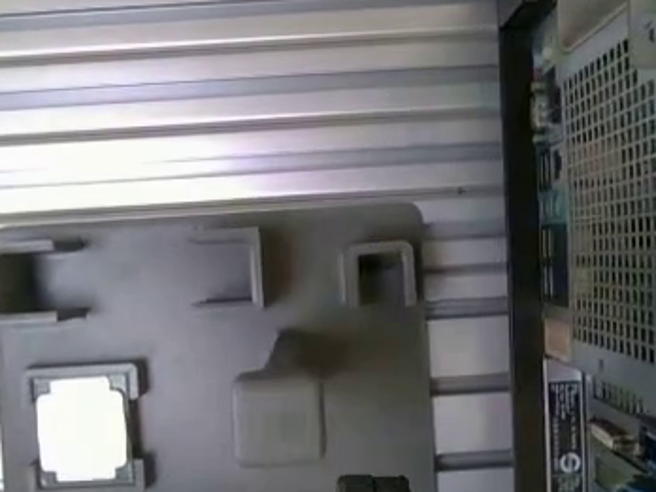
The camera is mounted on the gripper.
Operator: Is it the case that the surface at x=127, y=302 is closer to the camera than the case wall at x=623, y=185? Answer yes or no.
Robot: no
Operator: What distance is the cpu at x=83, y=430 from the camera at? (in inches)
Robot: approx. 13.8 in
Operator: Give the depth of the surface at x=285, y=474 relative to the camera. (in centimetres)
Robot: approx. 36.8 cm
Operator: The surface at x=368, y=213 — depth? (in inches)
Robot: approx. 14.6 in
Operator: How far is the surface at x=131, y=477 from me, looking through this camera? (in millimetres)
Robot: approx. 355 mm
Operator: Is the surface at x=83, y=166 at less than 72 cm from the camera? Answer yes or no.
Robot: yes
